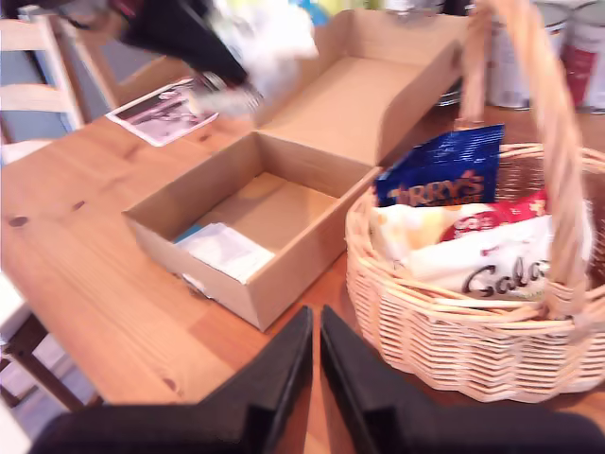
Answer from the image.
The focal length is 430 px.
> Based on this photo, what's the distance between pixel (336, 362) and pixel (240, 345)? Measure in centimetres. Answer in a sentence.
The 3D distance between pixel (336, 362) and pixel (240, 345) comes to 31 cm.
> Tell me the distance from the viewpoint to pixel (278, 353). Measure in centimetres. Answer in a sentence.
The distance from the camera to pixel (278, 353) comes out to 10 cm.
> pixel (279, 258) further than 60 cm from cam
No.
